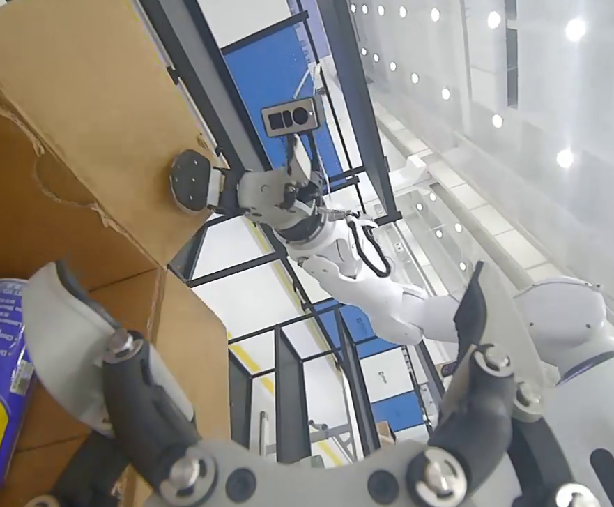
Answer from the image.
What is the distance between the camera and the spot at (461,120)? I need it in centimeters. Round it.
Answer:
~550 centimeters
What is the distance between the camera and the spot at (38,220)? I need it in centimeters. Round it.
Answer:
~26 centimeters
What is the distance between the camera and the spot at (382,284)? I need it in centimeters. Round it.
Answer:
~53 centimeters
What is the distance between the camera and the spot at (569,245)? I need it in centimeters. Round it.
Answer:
~481 centimeters
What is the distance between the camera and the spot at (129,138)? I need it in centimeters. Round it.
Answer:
~29 centimeters
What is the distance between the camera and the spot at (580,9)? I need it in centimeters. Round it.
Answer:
~337 centimeters
